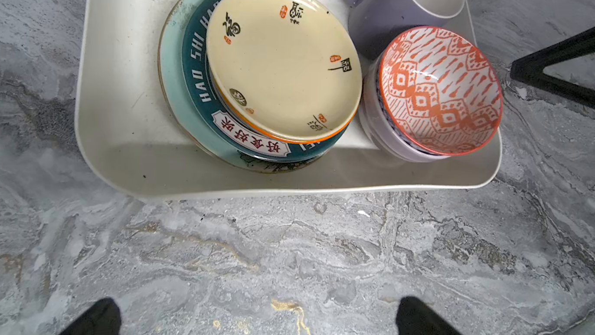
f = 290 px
> If the camera pans left, does the green-rimmed plate at pixel (195, 77) leave the frame later or earlier than whatever is at the centre right now?
later
> To centre the green-rimmed plate at pixel (195, 77) in the photo, should the green-rimmed plate at pixel (195, 77) be slid left or right, as seen from the camera?
right
